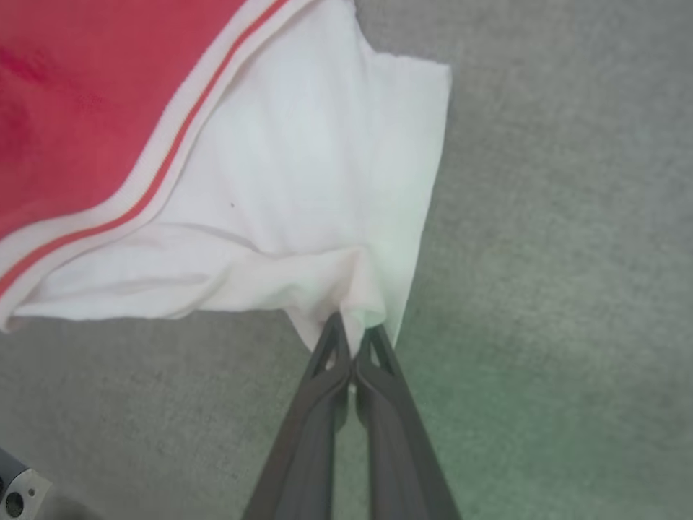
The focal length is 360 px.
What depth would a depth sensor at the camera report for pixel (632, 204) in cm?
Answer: Roughly 11.2 centimeters
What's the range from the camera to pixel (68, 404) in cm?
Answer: Roughly 13.1 centimeters
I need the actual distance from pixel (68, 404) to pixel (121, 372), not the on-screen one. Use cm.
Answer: Roughly 2.7 centimeters
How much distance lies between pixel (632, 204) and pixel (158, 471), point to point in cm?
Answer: Roughly 18.5 centimeters
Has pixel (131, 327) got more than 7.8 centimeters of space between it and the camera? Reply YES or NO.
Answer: YES
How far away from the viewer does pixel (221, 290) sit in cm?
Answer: Roughly 11.7 centimeters
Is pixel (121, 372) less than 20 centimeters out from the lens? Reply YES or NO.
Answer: YES
